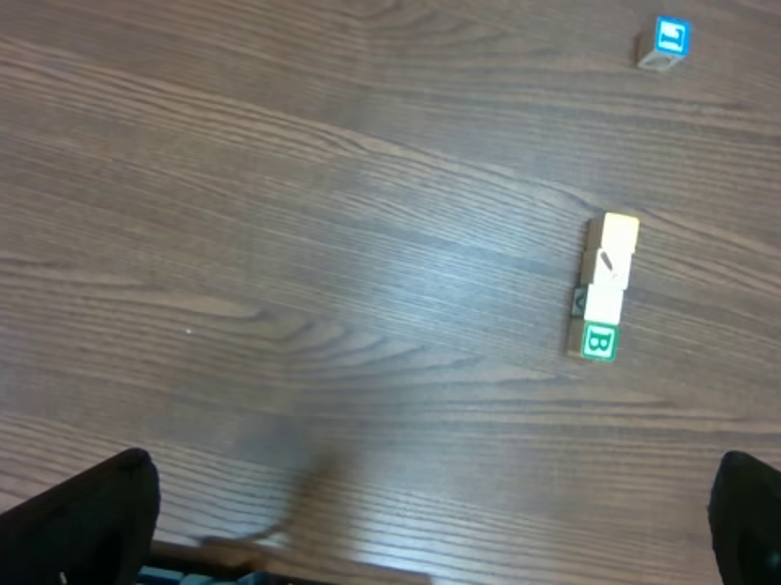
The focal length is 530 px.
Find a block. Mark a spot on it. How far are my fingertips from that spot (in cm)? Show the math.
Where the fingertips would meet: at (421, 480), depth ≈ 9.5 cm
Block: at (664, 41), depth ≈ 44.4 cm
Ahead = object depth - fingertip depth = 44.4 - 9.5 = 34.9 cm
Right of the fingertips ≈ 20.2 cm
Down from the fingertips ≈ -24.8 cm
Distance = √(ahead² + right² + down²) = √(34.9² + 20.2² + (-24.8)²) = 47.3 cm
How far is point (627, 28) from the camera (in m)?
0.473
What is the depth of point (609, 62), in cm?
47.0
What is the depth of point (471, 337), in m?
0.445
